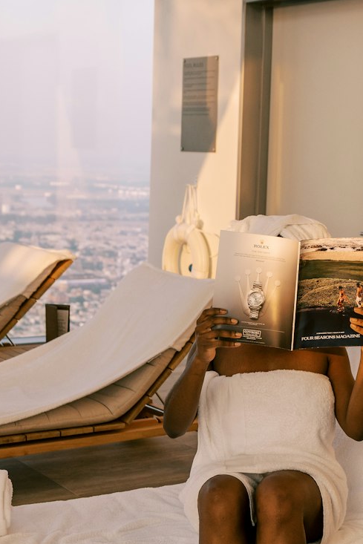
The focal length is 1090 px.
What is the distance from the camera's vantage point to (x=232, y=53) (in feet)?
22.4

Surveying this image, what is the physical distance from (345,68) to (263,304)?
151 inches

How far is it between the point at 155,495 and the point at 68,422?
1002mm

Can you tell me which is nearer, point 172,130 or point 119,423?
point 119,423

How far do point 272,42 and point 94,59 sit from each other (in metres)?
1.26

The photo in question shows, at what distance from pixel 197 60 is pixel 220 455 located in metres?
4.83

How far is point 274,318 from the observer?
2.54 m

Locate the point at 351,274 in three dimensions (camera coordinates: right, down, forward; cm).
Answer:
(40, 1, 256)

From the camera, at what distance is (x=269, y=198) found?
6.79 meters

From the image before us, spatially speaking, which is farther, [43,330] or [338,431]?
[43,330]

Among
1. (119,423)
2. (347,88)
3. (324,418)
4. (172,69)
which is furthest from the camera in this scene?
(172,69)

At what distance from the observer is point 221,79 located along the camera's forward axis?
692cm

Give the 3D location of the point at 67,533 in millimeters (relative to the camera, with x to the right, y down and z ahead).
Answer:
(-283, 648, 2658)

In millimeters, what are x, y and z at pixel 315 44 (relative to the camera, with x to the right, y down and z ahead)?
(768, -1298, 6356)

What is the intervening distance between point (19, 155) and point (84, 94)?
62 cm

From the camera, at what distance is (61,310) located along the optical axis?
544 centimetres

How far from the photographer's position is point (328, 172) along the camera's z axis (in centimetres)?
626

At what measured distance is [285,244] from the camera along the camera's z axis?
2537 millimetres

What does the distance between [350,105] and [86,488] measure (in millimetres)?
2973

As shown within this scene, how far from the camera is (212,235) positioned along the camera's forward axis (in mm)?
6824

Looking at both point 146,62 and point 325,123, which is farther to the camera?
point 146,62

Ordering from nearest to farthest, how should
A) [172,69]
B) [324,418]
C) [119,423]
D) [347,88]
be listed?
[324,418] < [119,423] < [347,88] < [172,69]

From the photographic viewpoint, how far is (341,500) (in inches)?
103
